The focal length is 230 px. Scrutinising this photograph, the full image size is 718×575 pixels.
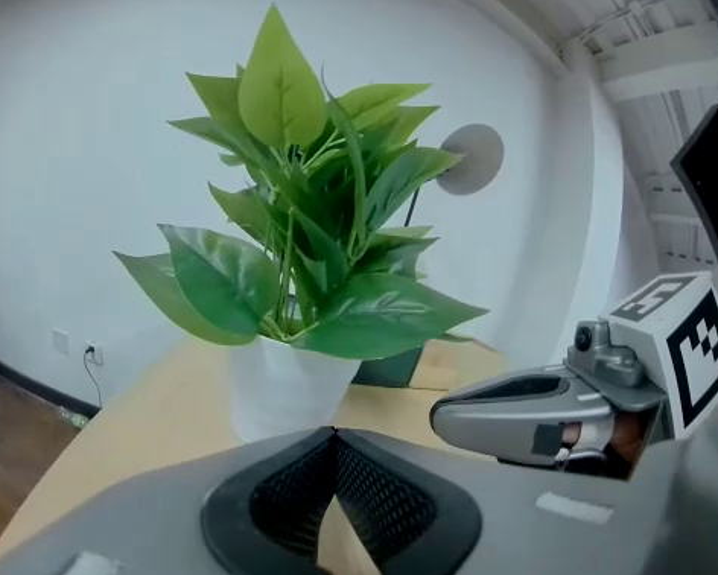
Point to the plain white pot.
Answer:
(286, 388)

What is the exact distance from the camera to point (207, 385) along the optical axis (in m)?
0.182

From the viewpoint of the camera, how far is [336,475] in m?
0.088

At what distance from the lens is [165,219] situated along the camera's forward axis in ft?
1.767

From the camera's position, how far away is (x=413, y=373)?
0.313 metres

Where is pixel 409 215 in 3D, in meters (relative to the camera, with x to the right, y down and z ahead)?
(0.131, -0.186, 0.589)

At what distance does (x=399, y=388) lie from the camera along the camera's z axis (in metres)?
0.306

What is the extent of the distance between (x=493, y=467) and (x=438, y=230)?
0.848 meters

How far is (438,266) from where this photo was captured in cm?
83.5

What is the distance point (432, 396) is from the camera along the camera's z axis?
0.305 meters

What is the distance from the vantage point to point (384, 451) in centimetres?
8.1

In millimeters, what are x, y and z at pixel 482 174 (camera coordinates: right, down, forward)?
(259, -240, 445)
